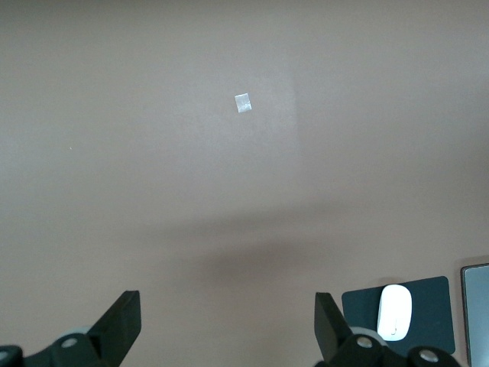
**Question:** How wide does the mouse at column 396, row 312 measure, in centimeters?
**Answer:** 6.2 centimeters

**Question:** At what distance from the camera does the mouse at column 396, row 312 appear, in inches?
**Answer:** 21.7 inches

